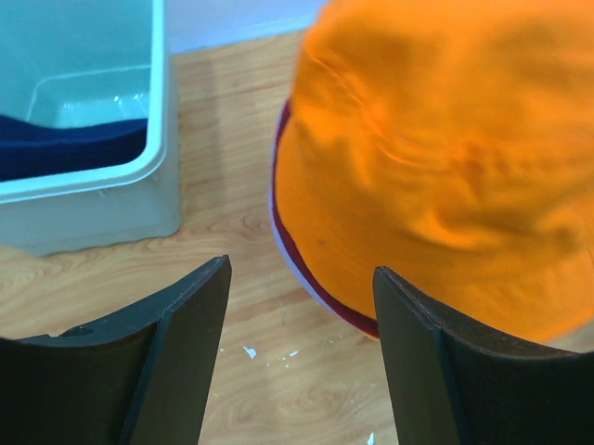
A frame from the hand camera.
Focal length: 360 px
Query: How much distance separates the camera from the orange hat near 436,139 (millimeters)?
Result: 131
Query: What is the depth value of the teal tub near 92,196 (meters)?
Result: 0.299
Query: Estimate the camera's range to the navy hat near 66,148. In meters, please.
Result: 0.282
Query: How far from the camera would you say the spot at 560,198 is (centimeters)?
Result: 13.6
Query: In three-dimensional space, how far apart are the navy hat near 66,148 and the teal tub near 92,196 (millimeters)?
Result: 41
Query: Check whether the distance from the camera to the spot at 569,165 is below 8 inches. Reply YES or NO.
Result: YES
